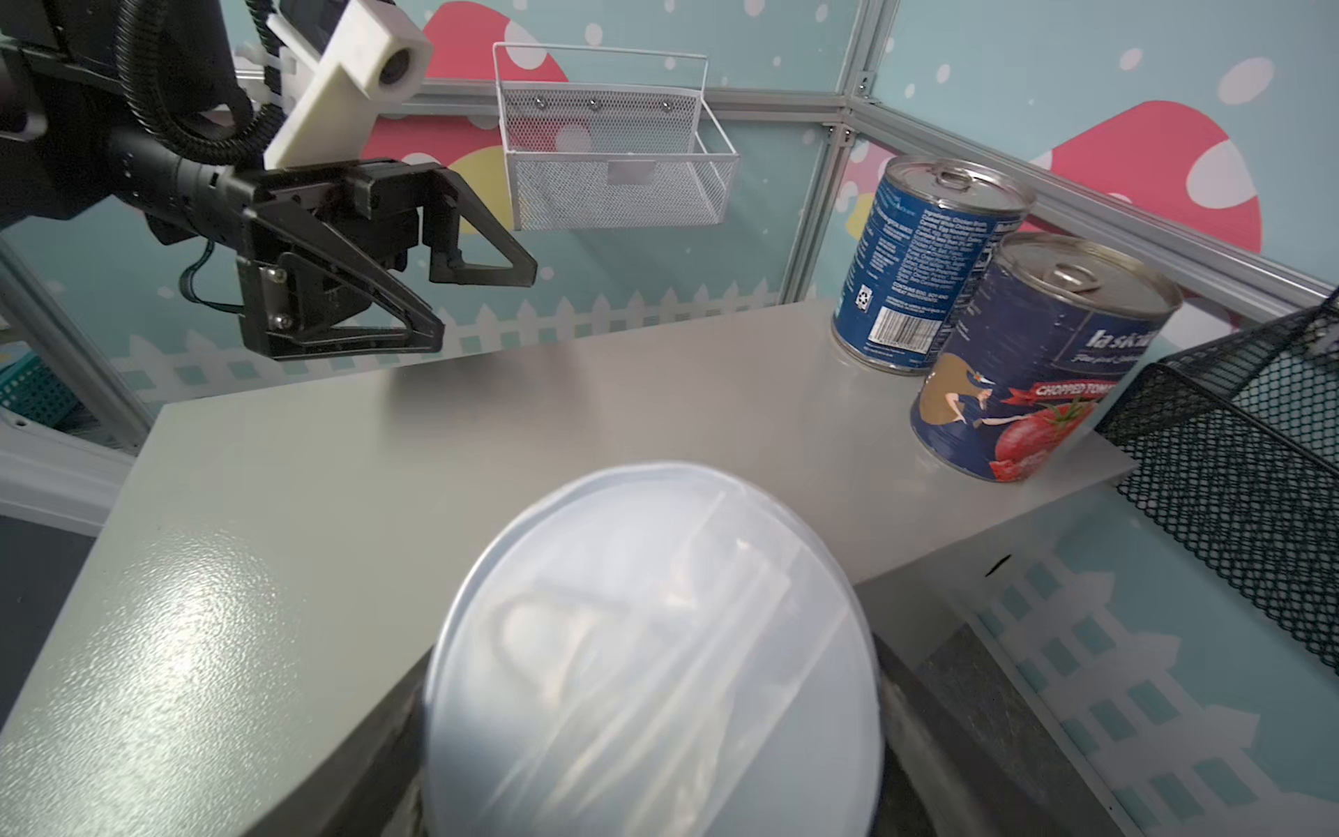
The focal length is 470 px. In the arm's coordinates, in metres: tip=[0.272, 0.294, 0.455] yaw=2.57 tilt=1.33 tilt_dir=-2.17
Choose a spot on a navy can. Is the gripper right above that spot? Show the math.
Navy can: at (1067, 312)
Spot straight below the gripper: (653, 668)
Gap right in the picture ≈ 0.182 m
Gap up in the picture ≈ 0.138 m
Picture right, in the arm's axes = (cos(yaw), sin(yaw)) = (cos(2.57), sin(2.57)) = (-0.841, 0.541)
Picture up, in the arm's axes = (-sin(yaw), cos(yaw)) = (-0.541, -0.841)
Move = gap right · picture right + gap up · picture up = 0.182 · (-0.841, 0.541) + 0.138 · (-0.541, -0.841) = (-0.228, -0.018) m
New position = tip + move = (0.272, 0.294) + (-0.228, -0.018) = (0.044, 0.276) m
Length of the move = √((-0.228)² + (-0.018)²) = 0.229 m
Lined up (within 0.02 m)? 0.229 ≥ 0.02, so no
